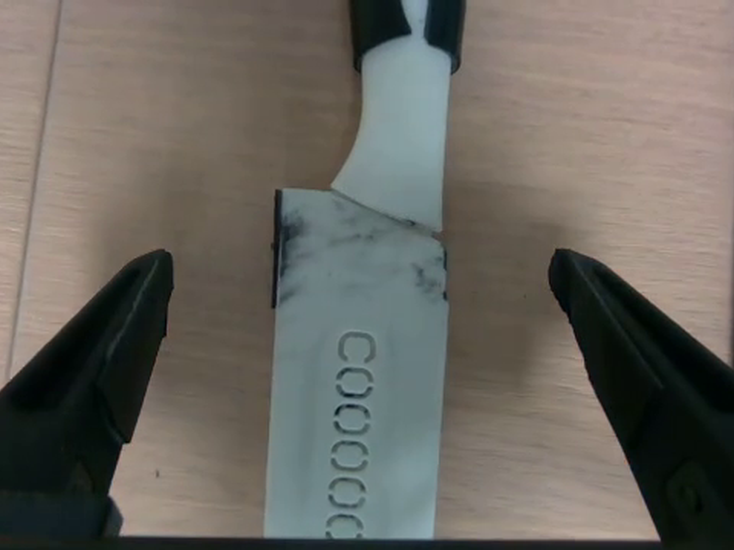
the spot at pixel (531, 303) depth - 17.5 centimetres
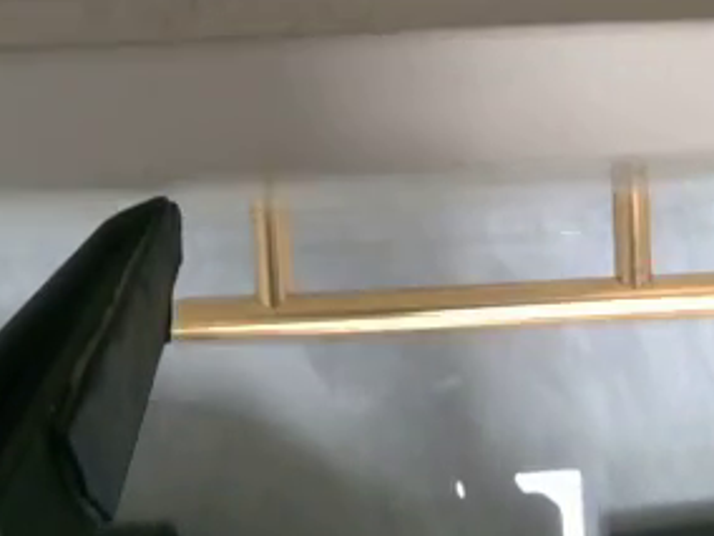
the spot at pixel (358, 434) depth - 67.9 centimetres
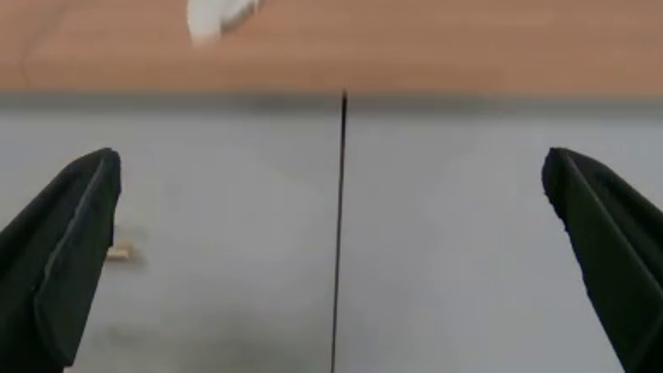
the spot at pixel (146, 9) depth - 30.4 centimetres
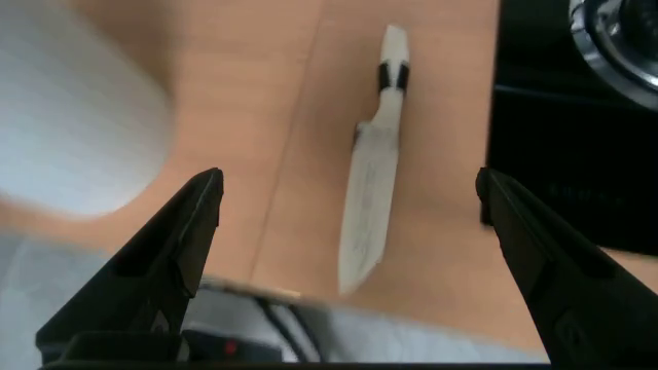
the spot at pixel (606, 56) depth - 36.5 centimetres
